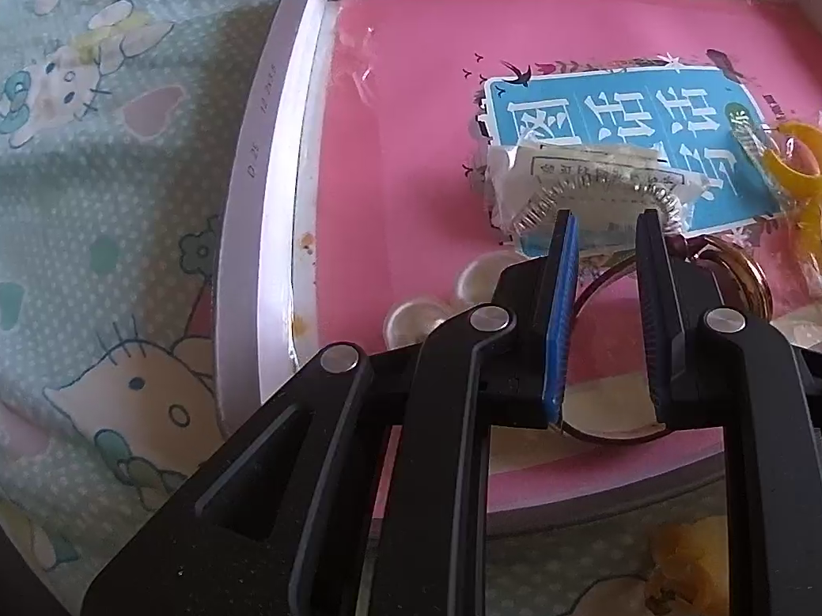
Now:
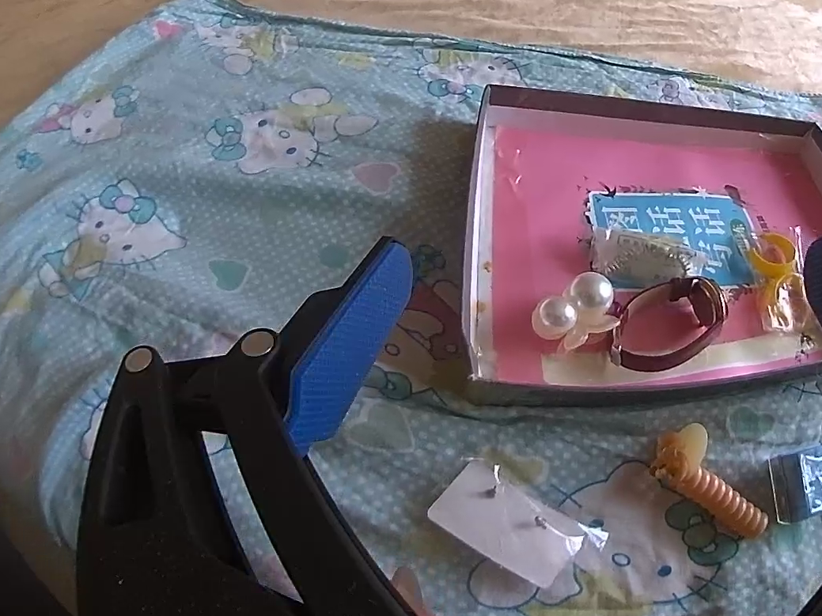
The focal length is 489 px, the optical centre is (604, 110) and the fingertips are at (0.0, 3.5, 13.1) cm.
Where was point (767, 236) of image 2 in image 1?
[785, 127]
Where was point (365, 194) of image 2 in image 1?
[133, 144]
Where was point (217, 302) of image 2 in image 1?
out of view
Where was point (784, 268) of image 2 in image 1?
out of view
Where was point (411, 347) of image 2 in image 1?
[203, 408]
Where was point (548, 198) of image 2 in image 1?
[418, 99]
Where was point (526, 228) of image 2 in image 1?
[378, 157]
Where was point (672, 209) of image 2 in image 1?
[628, 94]
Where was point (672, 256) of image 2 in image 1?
[639, 188]
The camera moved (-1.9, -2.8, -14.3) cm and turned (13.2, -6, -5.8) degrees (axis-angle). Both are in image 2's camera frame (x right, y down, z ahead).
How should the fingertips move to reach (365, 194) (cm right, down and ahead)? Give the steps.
Match in image 1: (133, 144)
Lens distortion: too large to triangulate
Estimated depth ~ 28.2 cm
Right of the camera ~ -15.2 cm
Down from the camera ~ 5.4 cm
From the fingertips = (right, down, depth) - fingertips = (-15.2, 5.4, 28.2) - (0.0, 3.5, 13.1) = (-15.2, 1.9, 15.1) cm
Between the fingers? no
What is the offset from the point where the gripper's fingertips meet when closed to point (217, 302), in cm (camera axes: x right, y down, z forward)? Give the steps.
Match in image 1: out of view, so can't triangulate
Estimated depth ~ 18.8 cm
Right of the camera ~ -21.1 cm
Down from the camera ~ 10.5 cm
From the fingertips = (right, down, depth) - fingertips = (-21.1, 10.5, 18.8) - (0.0, 3.5, 13.1) = (-21.1, 7.0, 5.7) cm
Between the fingers? no
